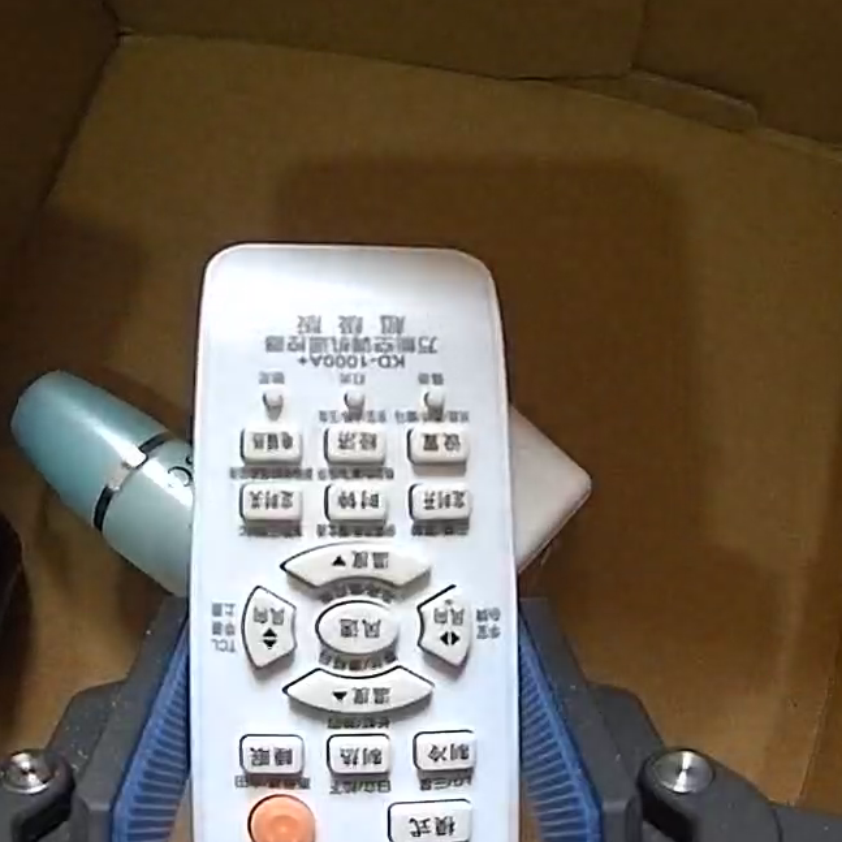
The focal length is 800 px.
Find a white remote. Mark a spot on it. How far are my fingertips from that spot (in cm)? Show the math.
Where the fingertips would meet: at (364, 633), depth ~ 12.9 cm
White remote: at (354, 617), depth ~ 10.5 cm
Forward = object depth - fingertip depth = 10.5 - 12.9 = -2.4 cm
Right of the fingertips ~ -0.2 cm
Down from the fingertips ~ -0.9 cm
Total distance = sqrt(forward**2 + right**2 + down**2) = sqrt((-2.4)**2 + (-0.2)**2 + (-0.9)**2) = 2.6 cm
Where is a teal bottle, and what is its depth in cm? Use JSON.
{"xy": [100, 467], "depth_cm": 15.0}
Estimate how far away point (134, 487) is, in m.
0.15
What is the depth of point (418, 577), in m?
0.11
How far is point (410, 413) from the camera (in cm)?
11.5
